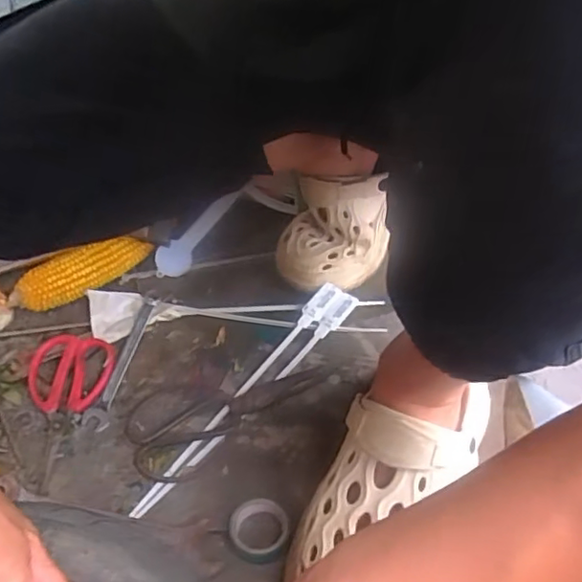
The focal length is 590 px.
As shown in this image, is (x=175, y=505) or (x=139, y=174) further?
(x=175, y=505)

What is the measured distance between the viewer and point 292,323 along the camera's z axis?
2.068ft

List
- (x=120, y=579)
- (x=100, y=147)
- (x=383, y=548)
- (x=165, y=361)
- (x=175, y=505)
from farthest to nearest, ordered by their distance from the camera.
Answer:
(x=165, y=361) > (x=175, y=505) > (x=100, y=147) > (x=120, y=579) > (x=383, y=548)

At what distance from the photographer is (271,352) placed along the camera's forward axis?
610 millimetres

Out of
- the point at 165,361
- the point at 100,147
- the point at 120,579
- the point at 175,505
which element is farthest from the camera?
the point at 165,361

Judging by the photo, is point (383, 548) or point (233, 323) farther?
point (233, 323)

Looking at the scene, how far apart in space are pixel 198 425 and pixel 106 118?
0.936 feet

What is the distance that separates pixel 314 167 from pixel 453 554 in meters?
0.476

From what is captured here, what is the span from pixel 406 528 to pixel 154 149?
33.1cm

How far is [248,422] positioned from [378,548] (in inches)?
12.26

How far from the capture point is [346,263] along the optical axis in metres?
0.659

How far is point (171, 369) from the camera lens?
0.600 metres

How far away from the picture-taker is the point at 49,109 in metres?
0.440

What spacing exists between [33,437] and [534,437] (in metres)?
0.465

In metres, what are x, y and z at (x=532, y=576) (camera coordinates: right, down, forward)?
(0.089, 0.105, 0.216)

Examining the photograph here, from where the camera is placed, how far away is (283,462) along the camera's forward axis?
533 mm

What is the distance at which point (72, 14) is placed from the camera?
47.1 cm

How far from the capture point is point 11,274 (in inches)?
26.47

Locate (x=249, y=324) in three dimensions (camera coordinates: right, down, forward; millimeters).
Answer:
(-45, 37, 634)

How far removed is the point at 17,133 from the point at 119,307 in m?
0.237

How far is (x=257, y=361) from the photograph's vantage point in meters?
0.604

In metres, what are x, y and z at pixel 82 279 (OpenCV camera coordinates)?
(-0.231, -0.013, 0.652)

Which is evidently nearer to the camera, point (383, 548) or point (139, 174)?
point (383, 548)
